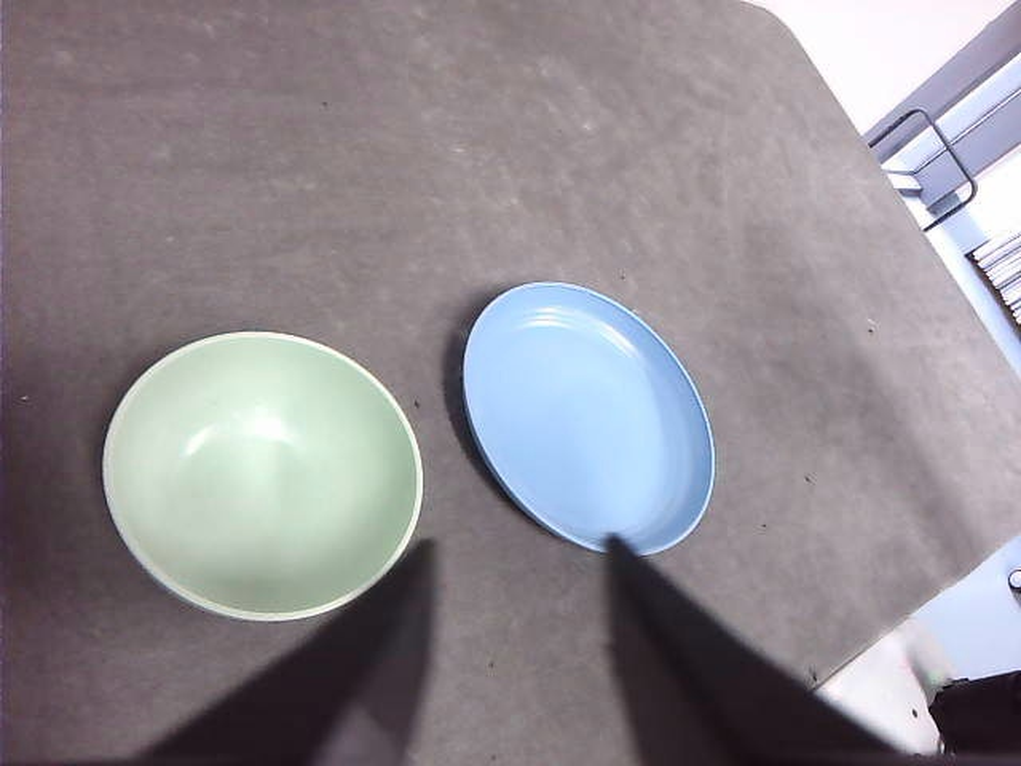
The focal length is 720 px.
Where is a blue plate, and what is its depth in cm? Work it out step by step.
Pixel: (586, 414)
Opposite edges: (499, 295), (676, 542)
Apparent size = √((676 - 499)² + (542 - 295)²) = 304 px
Physical size ≈ 19.7 cm
Depth = focal length · physical size / apparent size = 720 · 19.7 / 304 = 46.7 cm
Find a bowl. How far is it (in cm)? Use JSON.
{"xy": [264, 461], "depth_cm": 37.1}
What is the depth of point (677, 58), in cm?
85.0
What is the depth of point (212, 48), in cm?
49.3
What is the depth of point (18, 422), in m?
0.330
